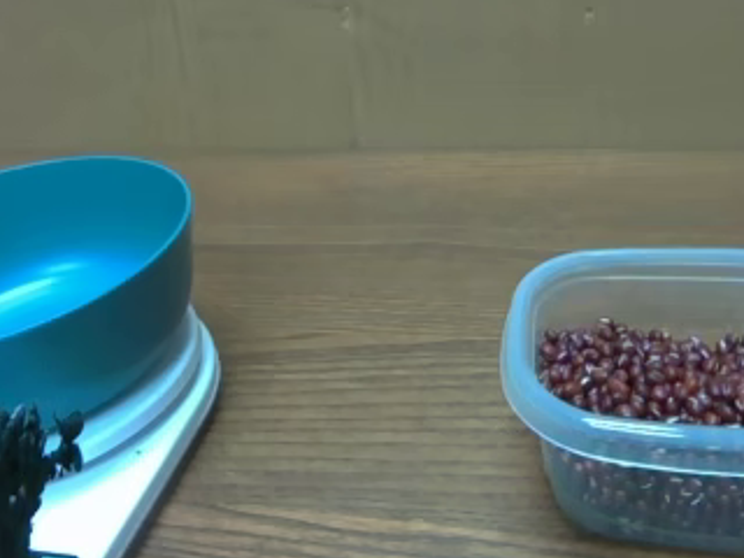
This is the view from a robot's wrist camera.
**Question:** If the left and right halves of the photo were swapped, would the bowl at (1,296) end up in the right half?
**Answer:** yes

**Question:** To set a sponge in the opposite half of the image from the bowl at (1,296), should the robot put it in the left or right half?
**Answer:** right

